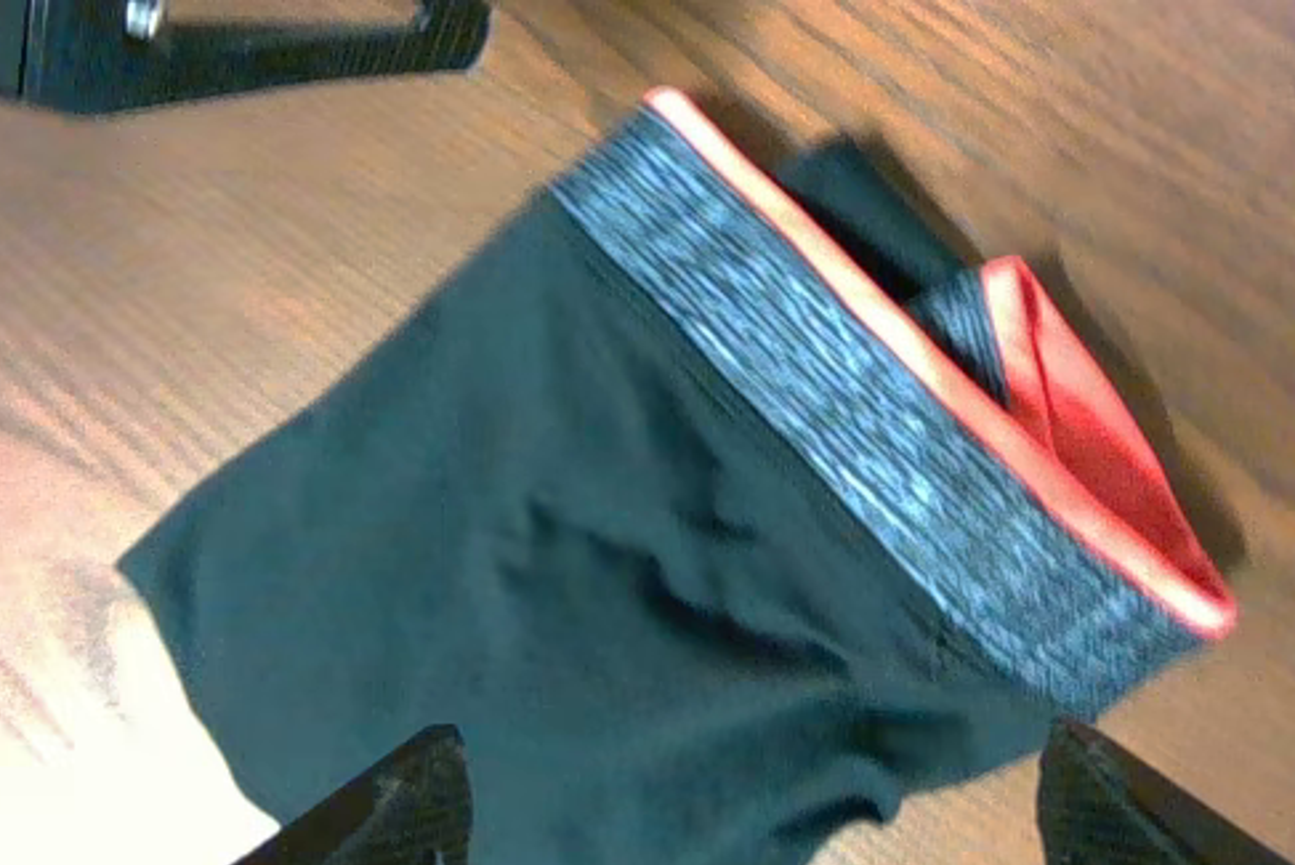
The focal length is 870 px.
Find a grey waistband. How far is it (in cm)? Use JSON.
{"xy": [1070, 629], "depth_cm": 20.7}
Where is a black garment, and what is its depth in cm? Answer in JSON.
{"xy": [628, 536], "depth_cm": 24.7}
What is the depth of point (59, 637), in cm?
28.9
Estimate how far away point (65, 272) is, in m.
0.29
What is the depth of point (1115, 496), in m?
0.22
